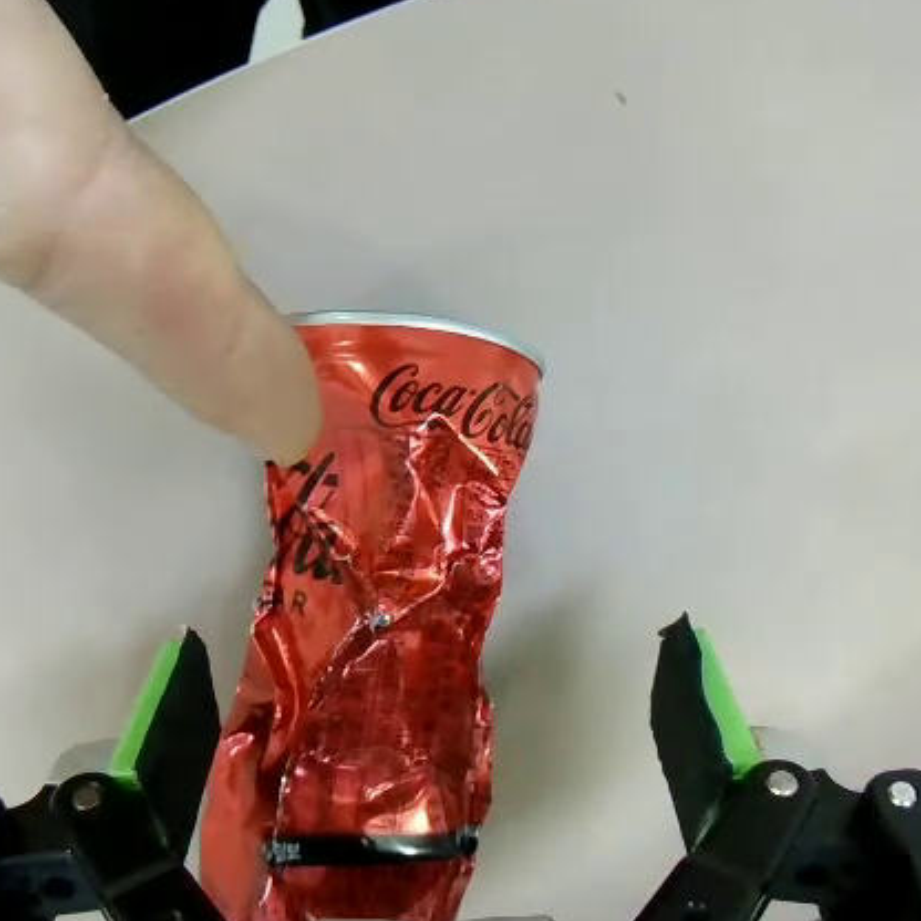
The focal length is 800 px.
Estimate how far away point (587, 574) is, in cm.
18.0
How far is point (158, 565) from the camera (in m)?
0.171
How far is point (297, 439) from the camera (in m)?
0.131
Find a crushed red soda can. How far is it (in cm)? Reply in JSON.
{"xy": [350, 771], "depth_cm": 12.8}
